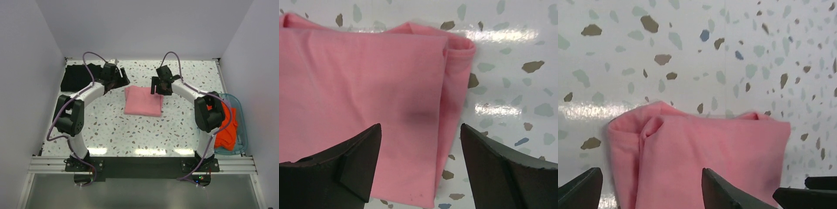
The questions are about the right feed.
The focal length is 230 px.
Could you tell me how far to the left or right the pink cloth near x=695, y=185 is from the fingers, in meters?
right 0.043 meters
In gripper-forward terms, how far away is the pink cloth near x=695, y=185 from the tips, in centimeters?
4.4 centimeters
